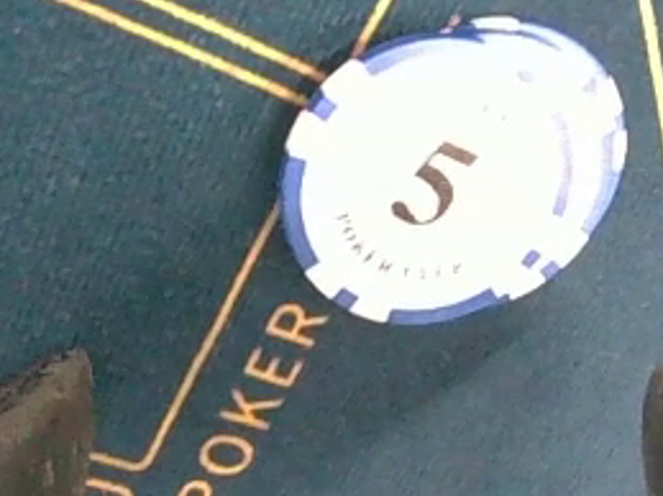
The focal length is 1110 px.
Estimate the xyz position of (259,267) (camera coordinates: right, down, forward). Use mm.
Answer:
(-10, 3, 154)

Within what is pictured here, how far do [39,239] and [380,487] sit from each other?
67 mm

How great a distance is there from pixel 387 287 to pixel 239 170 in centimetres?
2.6

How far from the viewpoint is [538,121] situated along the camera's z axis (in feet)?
0.48

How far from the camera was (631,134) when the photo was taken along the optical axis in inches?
6.27

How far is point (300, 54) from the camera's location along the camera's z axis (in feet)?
0.47

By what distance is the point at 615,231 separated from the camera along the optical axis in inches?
6.52

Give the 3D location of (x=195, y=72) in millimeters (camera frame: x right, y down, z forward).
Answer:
(-17, -22, 140)

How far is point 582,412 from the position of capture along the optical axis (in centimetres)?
17.8

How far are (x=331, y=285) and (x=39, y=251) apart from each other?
3.9 centimetres

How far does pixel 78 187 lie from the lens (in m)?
0.14

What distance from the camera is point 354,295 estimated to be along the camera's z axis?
152mm

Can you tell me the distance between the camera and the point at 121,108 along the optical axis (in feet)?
0.46

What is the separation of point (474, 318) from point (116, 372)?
0.05 metres

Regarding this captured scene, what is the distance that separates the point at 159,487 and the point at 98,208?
0.148ft

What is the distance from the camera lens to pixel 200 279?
152mm

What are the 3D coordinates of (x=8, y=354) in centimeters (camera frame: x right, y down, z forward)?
(-4.3, 1.4, 15.0)

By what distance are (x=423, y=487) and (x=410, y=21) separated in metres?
0.07
